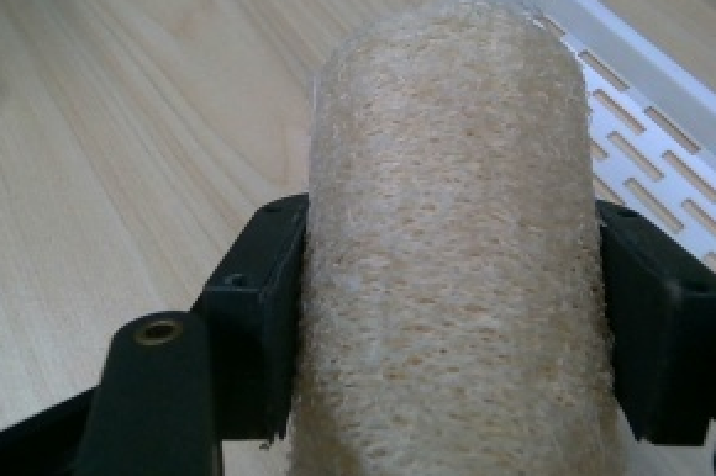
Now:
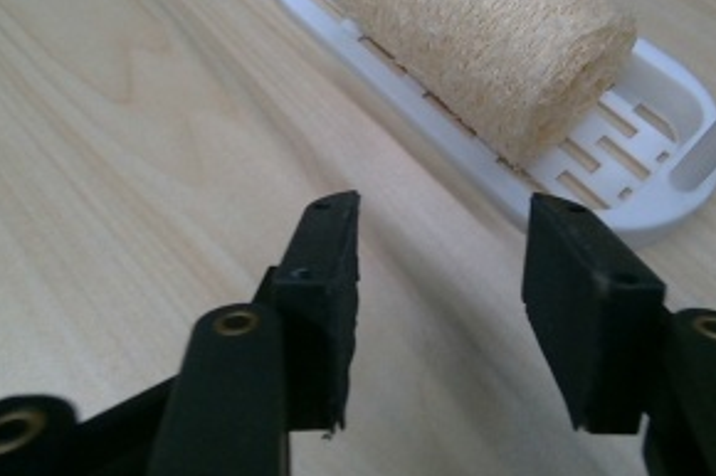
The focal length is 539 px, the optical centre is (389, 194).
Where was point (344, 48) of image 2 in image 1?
hidden
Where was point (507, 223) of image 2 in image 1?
hidden
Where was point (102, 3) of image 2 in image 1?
[257, 74]
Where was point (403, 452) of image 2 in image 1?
out of view
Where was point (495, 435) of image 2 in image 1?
out of view
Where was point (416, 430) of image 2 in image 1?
out of view
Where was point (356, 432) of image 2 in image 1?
out of view
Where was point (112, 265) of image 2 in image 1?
hidden
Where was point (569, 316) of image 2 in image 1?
on the gripper
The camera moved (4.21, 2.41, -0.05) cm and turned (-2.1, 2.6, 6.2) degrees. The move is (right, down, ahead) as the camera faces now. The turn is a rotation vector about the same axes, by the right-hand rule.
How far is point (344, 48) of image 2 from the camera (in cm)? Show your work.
In image 1: hidden, so can't triangulate
Estimated depth: about 17.6 cm
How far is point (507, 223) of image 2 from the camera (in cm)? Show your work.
In image 1: hidden, so can't triangulate
Estimated depth: about 15.2 cm
